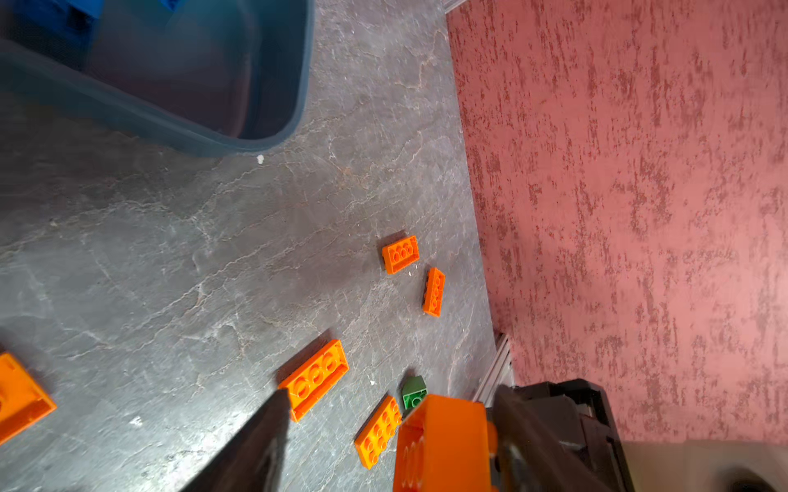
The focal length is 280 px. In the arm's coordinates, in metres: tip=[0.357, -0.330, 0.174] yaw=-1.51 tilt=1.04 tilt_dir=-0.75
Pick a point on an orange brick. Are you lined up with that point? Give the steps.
Orange brick: at (308, 385)
Where the gripper would land if lowered vertically: (388, 404)
Offset right in the picture ≈ 0.077 m, after correcting for the viewing angle (in raw pixels, the point is left of the landing spot)
Offset up in the picture ≈ -0.038 m, after correcting for the viewing angle (in raw pixels, the point is above the landing spot)
Picture right, in the arm's axes = (cos(yaw), sin(yaw)) = (cos(-1.51), sin(-1.51)) = (0.061, -0.998)
Picture up, in the arm's axes = (-sin(yaw), cos(yaw)) = (0.998, 0.061)
Move = offset right × picture right + offset up × picture up = 0.077 × (0.061, -0.998) + (-0.038) × (0.998, 0.061) = (-0.033, -0.079) m
New position = tip + move = (0.357, -0.330) + (-0.033, -0.079) = (0.324, -0.409) m
Length of the move = √((-0.033)² + (-0.079)²) = 0.086 m
Lined up (within 0.02 m)? 0.086 ≥ 0.02, so no
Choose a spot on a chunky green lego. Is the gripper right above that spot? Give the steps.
Chunky green lego: at (414, 390)
Where the gripper would land if lowered vertically: (388, 404)
Offset right in the picture ≈ 0.235 m
Offset up in the picture ≈ -0.078 m, after correcting for the viewing angle (in raw pixels, the point is above the landing spot)
Picture right, in the arm's axes = (cos(yaw), sin(yaw)) = (cos(-1.51), sin(-1.51)) = (0.061, -0.998)
Picture up, in the arm's axes = (-sin(yaw), cos(yaw)) = (0.998, 0.061)
Move = offset right × picture right + offset up × picture up = 0.235 × (0.061, -0.998) + (-0.078) × (0.998, 0.061) = (-0.064, -0.239) m
New position = tip + move = (0.357, -0.330) + (-0.064, -0.239) = (0.293, -0.569) m
Length of the move = √((-0.064)² + (-0.239)²) = 0.247 m
Lined up (within 0.02 m)? 0.247 ≥ 0.02, so no
